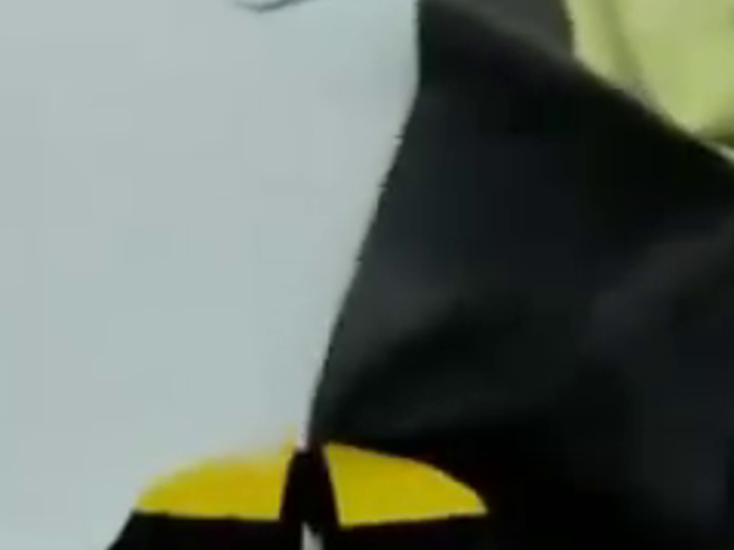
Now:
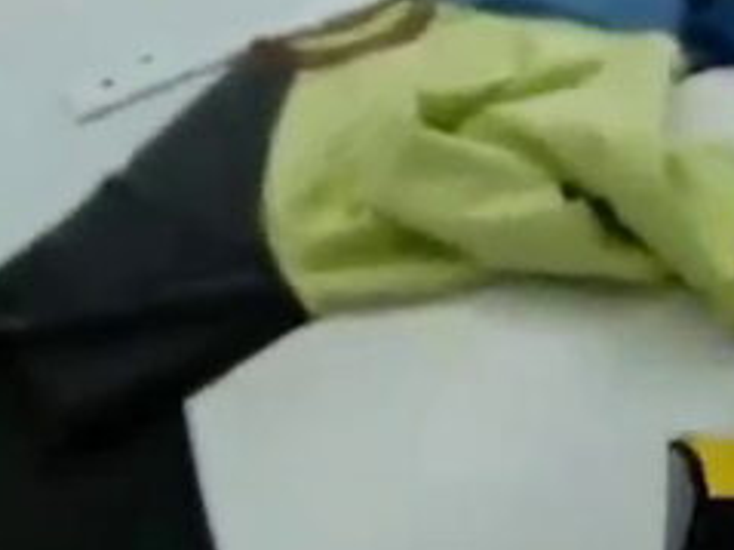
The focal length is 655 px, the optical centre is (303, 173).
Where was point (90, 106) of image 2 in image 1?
out of view
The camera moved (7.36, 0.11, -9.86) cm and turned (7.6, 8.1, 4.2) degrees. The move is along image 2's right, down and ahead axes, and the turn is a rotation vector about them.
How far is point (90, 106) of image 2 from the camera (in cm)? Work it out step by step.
Same point in image 1: out of view, so can't triangulate
Depth ≈ 39.6 cm
